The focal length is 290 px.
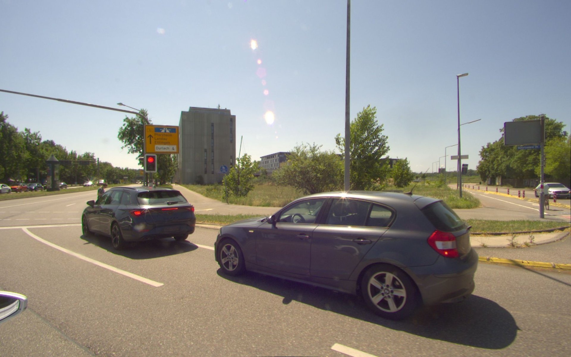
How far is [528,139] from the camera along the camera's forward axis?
1363cm

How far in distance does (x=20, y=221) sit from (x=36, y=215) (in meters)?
2.79

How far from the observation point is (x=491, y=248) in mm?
7218

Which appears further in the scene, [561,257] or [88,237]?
[88,237]

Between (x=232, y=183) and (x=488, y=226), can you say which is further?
(x=232, y=183)

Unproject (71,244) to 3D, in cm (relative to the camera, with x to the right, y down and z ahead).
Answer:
(-548, 149, 745)

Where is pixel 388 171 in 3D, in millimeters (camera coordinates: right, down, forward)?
(6357, -717, 17999)

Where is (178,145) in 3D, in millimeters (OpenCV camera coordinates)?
(-6006, -2093, 16342)

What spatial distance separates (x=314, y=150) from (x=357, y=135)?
9.59 feet

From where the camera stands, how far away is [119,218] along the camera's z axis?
6723 mm

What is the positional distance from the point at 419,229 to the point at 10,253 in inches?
329

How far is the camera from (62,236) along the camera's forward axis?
8.62 m

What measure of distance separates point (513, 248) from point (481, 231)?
1507 millimetres

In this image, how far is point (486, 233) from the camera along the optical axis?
865 centimetres

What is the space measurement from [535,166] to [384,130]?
166 ft

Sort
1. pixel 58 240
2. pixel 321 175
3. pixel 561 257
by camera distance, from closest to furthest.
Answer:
1. pixel 561 257
2. pixel 58 240
3. pixel 321 175

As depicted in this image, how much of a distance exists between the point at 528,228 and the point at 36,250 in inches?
564

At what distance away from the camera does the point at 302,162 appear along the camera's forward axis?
1904 cm

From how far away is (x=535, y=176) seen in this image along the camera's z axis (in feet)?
192

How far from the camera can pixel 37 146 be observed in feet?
211

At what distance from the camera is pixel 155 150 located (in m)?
16.0

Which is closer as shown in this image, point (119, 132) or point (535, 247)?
point (535, 247)

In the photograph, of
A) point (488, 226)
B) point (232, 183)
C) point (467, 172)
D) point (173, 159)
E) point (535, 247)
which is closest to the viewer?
point (535, 247)
